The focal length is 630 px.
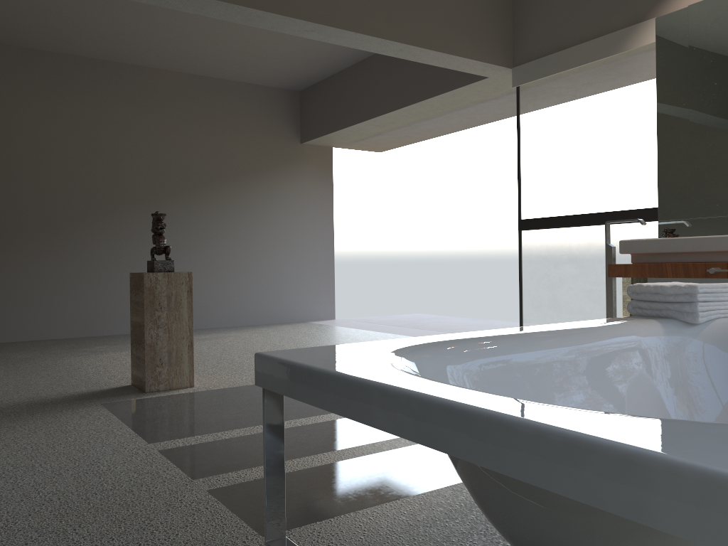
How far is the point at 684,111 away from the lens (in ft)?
13.0

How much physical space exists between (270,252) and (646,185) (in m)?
4.41

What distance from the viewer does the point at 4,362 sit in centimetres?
493

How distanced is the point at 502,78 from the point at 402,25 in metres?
1.29

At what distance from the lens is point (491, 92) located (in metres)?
5.85

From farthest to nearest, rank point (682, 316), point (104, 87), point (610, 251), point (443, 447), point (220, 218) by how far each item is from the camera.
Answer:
point (220, 218) → point (104, 87) → point (610, 251) → point (682, 316) → point (443, 447)

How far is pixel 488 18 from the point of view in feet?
16.5

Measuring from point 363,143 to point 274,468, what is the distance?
697 centimetres

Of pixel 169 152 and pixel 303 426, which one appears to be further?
pixel 169 152

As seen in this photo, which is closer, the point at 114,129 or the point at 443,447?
the point at 443,447

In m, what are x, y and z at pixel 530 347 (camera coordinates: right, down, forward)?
(0.51, 0.24, 1.91)

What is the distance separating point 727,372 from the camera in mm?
2229

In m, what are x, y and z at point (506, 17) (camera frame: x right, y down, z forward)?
(1.16, -2.03, 5.13)

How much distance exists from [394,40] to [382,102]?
7.23 feet

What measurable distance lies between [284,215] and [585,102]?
152 inches

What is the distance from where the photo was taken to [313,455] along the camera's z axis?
7.89ft

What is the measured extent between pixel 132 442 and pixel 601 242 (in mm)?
5786

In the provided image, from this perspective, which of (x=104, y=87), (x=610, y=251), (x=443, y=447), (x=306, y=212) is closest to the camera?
(x=443, y=447)

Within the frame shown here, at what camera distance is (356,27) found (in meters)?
4.31

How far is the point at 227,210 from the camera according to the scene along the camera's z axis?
7642 mm

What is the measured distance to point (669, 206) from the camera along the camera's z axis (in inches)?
160

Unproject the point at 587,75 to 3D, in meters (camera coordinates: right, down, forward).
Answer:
(3.69, -3.16, 10.39)
